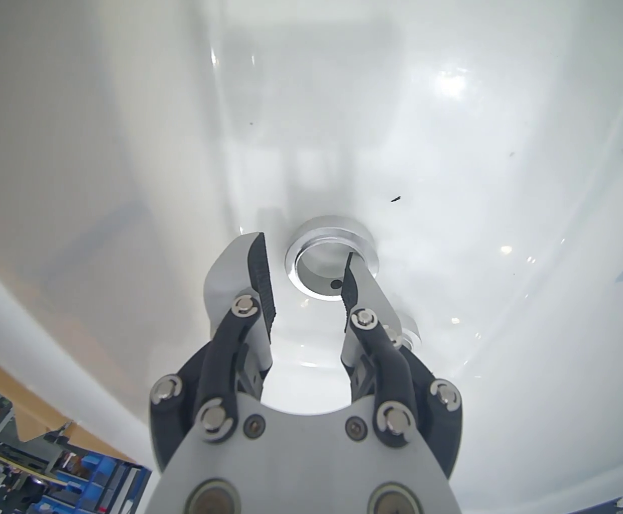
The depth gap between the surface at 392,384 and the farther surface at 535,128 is 1.0 inches.
